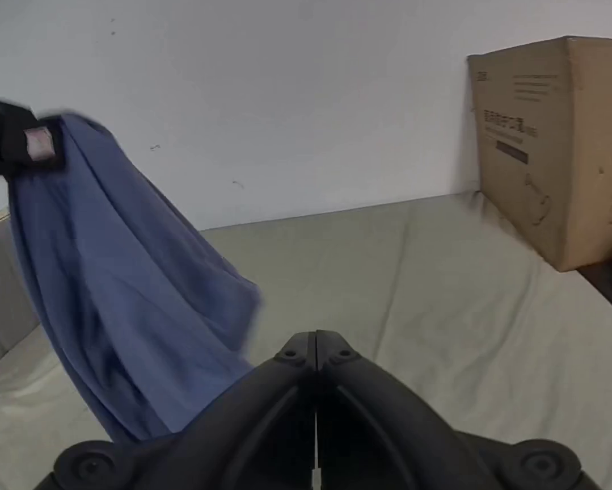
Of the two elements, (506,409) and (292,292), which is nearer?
(506,409)

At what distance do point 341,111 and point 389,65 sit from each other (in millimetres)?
237

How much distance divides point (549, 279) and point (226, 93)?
1.168m

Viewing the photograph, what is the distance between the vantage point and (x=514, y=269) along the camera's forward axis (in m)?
0.636

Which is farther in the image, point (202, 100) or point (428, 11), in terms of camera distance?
point (202, 100)

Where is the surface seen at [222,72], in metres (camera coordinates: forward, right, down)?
(1.048, -0.315, -0.629)

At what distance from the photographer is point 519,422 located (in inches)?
13.41

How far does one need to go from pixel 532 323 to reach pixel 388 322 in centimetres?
27.5

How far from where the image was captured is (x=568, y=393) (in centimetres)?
34.0

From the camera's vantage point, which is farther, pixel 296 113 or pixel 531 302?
pixel 296 113

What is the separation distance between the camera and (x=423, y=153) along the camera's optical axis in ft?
3.570

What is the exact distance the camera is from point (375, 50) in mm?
947

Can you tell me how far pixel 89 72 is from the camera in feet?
3.608

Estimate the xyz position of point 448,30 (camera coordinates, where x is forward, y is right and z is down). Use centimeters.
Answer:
(86.9, 49.8, -72.7)

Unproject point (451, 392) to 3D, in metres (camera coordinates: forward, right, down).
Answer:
(0.424, 0.213, 0.227)

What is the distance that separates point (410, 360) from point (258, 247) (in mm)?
657

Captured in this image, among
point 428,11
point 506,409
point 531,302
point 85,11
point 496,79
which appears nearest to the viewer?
point 506,409

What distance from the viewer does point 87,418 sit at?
481 mm

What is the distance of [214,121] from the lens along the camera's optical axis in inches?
44.80

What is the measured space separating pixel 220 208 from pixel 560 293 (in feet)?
3.925

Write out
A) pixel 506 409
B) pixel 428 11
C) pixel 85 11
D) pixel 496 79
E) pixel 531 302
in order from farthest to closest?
pixel 85 11
pixel 428 11
pixel 496 79
pixel 531 302
pixel 506 409

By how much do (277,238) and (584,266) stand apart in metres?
0.902

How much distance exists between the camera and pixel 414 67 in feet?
3.127
